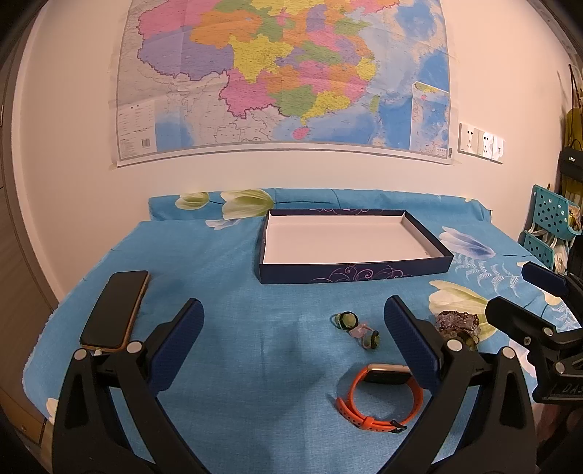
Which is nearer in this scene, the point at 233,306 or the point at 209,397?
the point at 209,397

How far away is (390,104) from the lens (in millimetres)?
433

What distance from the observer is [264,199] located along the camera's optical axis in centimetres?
50.9

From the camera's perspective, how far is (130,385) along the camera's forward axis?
1.63 inches

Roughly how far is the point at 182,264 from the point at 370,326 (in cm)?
27.9

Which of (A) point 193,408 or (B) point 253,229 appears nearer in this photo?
(A) point 193,408

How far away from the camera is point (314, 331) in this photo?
0.221 metres

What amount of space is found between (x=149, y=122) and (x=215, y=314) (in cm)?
49.3

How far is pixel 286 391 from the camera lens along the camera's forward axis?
15.9 centimetres

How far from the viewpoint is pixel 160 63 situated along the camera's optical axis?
0.352 meters

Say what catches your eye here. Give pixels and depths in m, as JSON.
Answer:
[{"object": "orange watch", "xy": [379, 395], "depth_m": 0.148}]

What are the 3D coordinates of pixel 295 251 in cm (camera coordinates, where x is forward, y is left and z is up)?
(35.9, -0.4, -2.6)

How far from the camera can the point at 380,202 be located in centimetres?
52.0

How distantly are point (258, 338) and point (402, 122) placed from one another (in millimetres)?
546

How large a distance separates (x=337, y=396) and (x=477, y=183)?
734 mm

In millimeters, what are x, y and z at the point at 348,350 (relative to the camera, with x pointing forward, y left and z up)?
(198, -55, -114)

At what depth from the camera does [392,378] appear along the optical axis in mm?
152

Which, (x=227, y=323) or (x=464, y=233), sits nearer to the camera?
(x=227, y=323)
